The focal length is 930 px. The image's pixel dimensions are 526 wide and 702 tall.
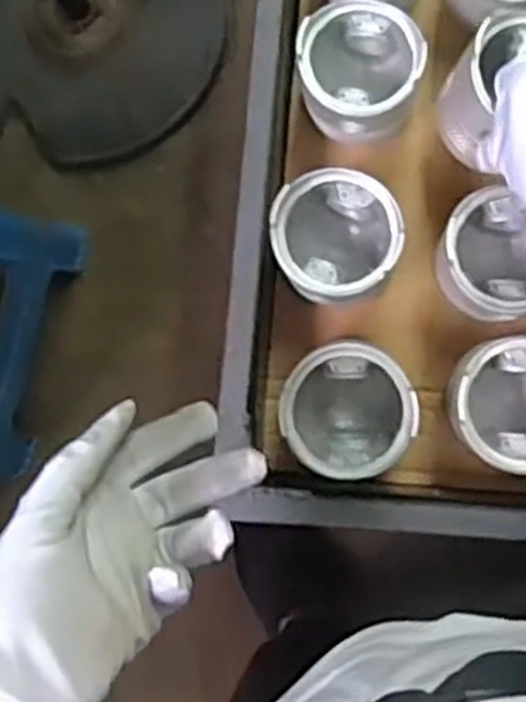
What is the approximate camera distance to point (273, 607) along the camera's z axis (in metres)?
1.208

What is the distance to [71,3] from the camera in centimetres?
124.4

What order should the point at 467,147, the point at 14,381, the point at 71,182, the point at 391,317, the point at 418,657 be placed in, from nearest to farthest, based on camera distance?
the point at 418,657
the point at 467,147
the point at 391,317
the point at 14,381
the point at 71,182

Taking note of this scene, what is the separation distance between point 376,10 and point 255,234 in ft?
0.574

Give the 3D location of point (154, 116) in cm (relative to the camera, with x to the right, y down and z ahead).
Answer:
(-15.8, -34.0, 133.3)

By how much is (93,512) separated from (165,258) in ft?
2.964

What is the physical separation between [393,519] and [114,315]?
0.805 meters

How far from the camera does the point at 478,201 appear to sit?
59.8 cm

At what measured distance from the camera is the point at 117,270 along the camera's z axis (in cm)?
134.9

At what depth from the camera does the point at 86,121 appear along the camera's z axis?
51.93 inches

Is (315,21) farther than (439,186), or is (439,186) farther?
(439,186)

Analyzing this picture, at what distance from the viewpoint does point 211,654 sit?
4.390 ft

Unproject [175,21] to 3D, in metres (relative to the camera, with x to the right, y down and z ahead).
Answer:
(-0.129, -0.476, 1.311)

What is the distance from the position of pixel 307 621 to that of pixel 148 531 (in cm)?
74.6

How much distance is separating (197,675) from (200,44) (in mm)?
866

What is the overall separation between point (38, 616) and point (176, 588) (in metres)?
0.064

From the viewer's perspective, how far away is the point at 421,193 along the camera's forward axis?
2.218 feet

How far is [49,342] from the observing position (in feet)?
4.306

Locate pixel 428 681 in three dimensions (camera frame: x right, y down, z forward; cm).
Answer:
(7.1, 13.8, 41.7)

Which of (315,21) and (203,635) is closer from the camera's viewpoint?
(315,21)

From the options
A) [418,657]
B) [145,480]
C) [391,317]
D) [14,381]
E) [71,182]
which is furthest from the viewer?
[71,182]

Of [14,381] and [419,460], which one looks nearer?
[419,460]

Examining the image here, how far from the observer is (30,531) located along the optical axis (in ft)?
1.473
